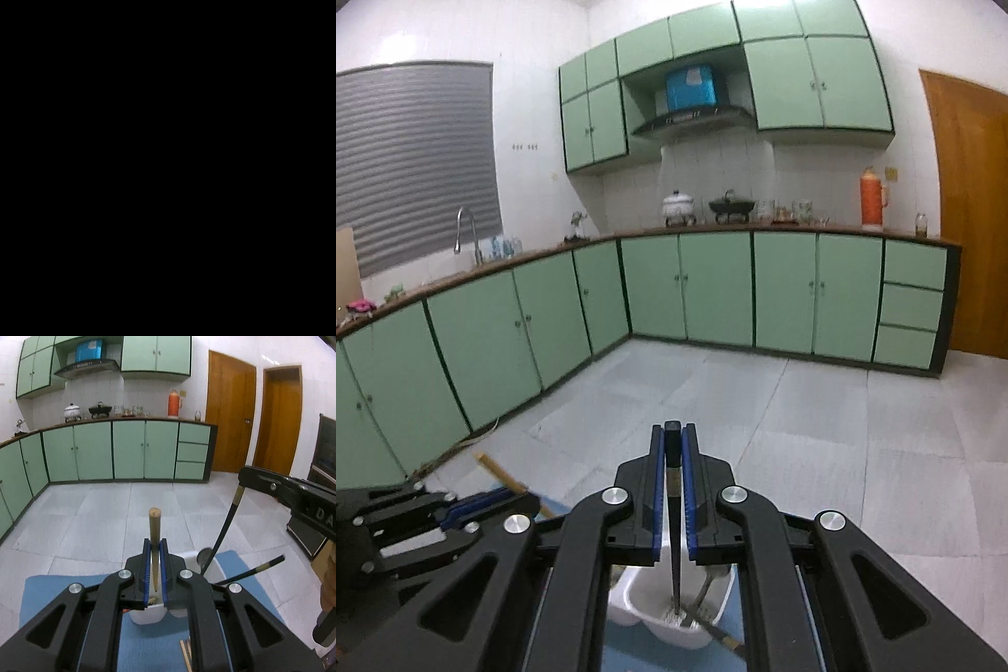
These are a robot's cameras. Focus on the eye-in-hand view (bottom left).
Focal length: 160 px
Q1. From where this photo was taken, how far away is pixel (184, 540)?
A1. Depth: 116.4 cm.

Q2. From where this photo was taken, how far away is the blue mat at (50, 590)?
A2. Depth: 24.4 cm.

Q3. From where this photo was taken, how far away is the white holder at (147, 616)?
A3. Depth: 19.6 cm.

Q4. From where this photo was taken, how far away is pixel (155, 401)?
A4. Depth: 187.0 cm.

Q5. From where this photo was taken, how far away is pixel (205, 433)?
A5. Depth: 169.3 cm.

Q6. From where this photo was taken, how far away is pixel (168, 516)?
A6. Depth: 139.9 cm.

